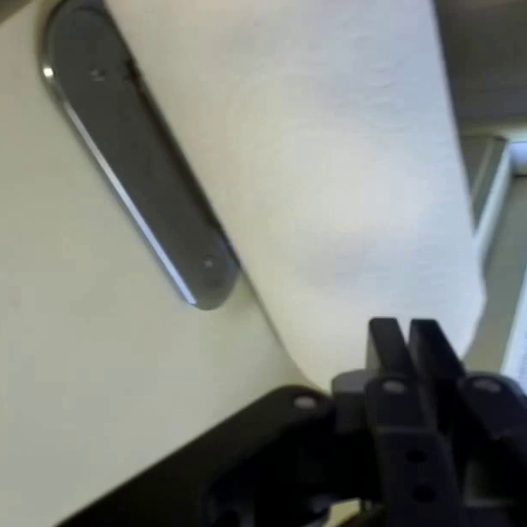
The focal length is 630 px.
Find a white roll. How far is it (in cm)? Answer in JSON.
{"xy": [294, 69], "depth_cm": 22.8}
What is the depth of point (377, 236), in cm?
27.0
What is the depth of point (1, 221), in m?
0.256
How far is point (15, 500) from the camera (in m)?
0.269
